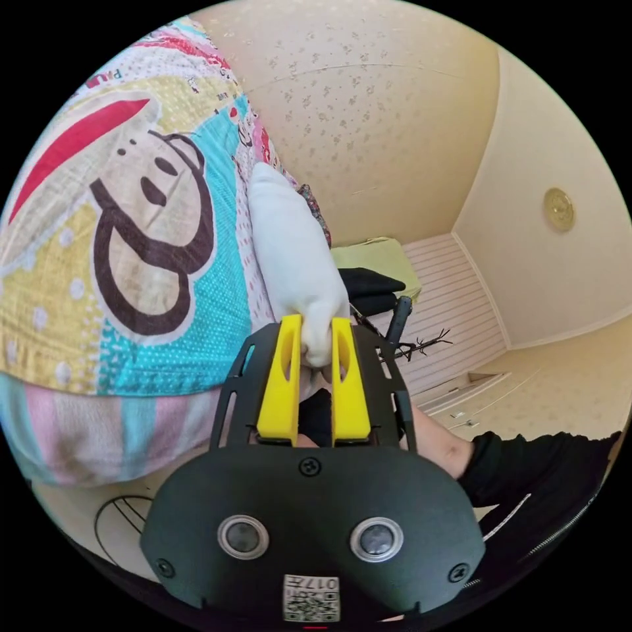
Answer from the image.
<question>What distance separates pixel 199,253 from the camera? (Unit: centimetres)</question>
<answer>The camera is 10.6 cm from pixel 199,253.</answer>
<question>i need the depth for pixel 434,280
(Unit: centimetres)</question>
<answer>About 210.6 cm from the camera.</answer>
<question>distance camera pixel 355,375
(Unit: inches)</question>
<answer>Estimated at 3.3 in.</answer>
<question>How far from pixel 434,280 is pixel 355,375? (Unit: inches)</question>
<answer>Straight line: 101.4 in.</answer>
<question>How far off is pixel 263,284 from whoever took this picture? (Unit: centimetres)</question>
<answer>The depth is 20.3 cm.</answer>
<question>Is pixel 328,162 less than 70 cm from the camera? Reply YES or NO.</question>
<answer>NO</answer>
